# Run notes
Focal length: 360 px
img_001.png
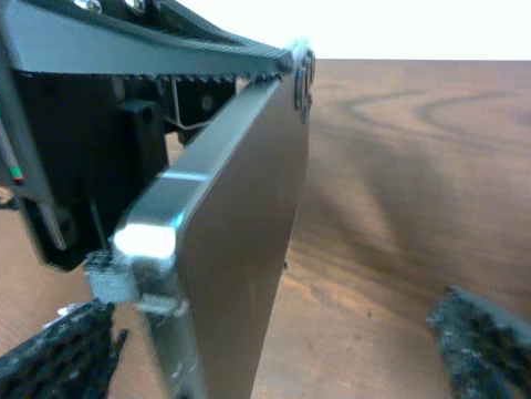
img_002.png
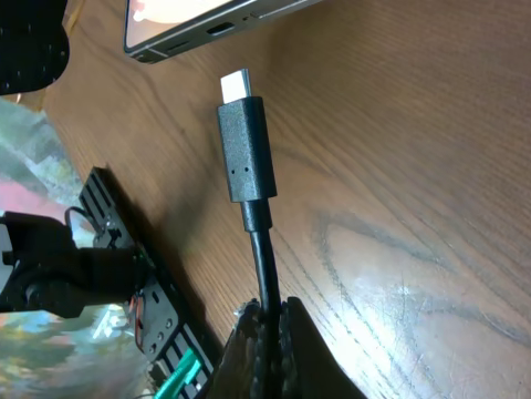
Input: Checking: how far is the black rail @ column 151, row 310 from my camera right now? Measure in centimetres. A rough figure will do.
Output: About 39 centimetres.
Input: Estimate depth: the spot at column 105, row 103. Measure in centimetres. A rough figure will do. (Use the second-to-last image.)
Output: About 14 centimetres.
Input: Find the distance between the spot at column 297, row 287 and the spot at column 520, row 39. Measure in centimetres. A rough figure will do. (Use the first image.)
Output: About 36 centimetres.
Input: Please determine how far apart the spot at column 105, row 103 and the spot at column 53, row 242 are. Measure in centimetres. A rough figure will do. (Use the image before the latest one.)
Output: About 6 centimetres.
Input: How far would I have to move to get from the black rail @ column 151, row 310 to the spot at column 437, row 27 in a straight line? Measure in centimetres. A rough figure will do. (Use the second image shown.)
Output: About 38 centimetres.
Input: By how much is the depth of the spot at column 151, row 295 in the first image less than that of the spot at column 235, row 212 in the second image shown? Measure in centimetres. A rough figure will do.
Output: 31 centimetres.
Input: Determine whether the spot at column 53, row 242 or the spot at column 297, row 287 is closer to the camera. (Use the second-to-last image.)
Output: The spot at column 53, row 242.
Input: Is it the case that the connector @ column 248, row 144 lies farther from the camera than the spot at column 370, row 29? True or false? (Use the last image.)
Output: False.
